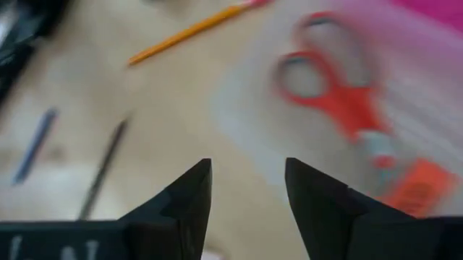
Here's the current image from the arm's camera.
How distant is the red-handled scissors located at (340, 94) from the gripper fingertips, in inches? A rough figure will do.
4 in
